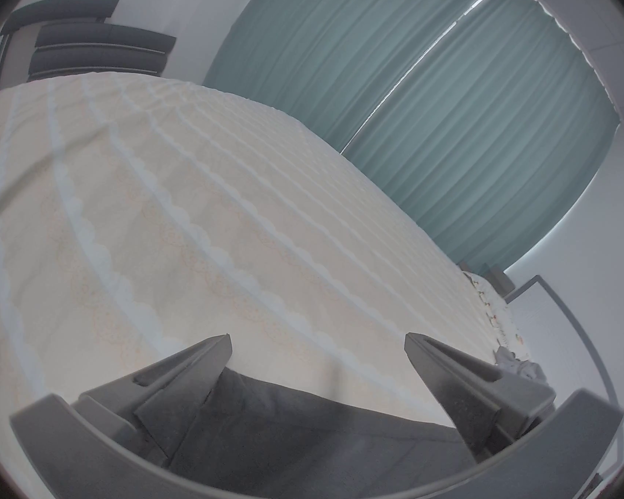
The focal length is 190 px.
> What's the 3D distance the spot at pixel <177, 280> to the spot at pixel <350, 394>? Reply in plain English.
I'd say 162 mm.
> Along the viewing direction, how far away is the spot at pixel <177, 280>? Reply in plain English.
Close to 118 mm.
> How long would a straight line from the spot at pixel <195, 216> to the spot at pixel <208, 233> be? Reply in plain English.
That's roughly 23 mm.
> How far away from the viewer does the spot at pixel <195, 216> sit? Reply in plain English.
Estimated at 161 mm.
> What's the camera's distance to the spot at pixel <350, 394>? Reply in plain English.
Maybe 134 mm.
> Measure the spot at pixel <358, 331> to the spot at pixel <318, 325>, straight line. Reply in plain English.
About 52 mm.
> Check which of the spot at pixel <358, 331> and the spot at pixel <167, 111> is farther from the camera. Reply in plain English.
The spot at pixel <167, 111> lies farther out.
